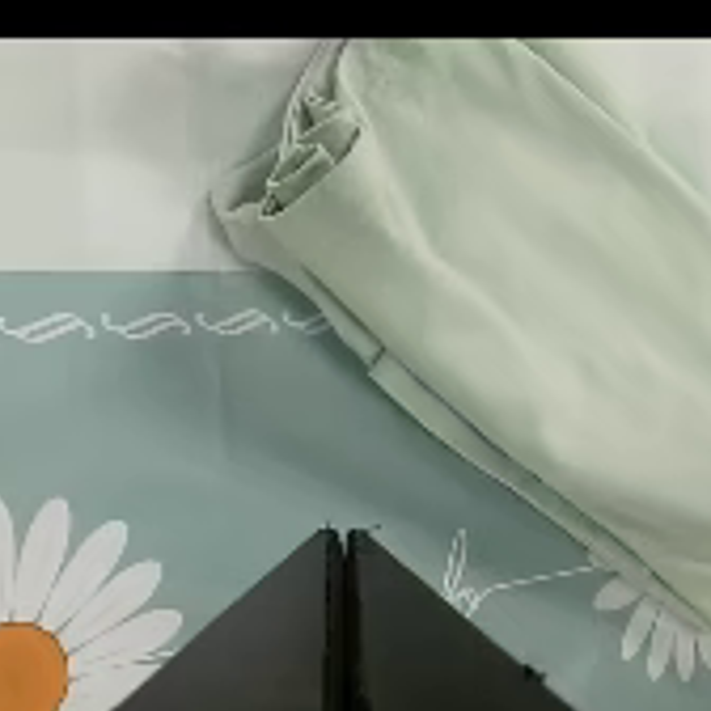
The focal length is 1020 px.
[request] how far is the spot at x=484, y=315 from the spot at x=433, y=90 in real life
[reply] My estimate is 9.2 centimetres.
[request] What's the depth of the spot at x=433, y=90 in this frame?
[reply] 41.3 centimetres or so.
[request] What is the distance between the camera and the spot at x=268, y=446?
[reply] 36.6 centimetres.
[request] Is the spot at x=484, y=315 more than 95 centimetres from where the picture was taken? Return a boolean.
[reply] False
[request] Range to the spot at x=480, y=230?
[reply] The spot at x=480, y=230 sits about 42.1 centimetres away.
[request] How far off is the spot at x=268, y=446 from the spot at x=632, y=112?
[reply] About 23.8 centimetres, straight-line.
[request] Checking: how far is the spot at x=632, y=531 from my camera right now?
[reply] Maybe 45.1 centimetres.
[request] Give me the depth of the spot at x=632, y=112.
[reply] 47.1 centimetres from the camera.
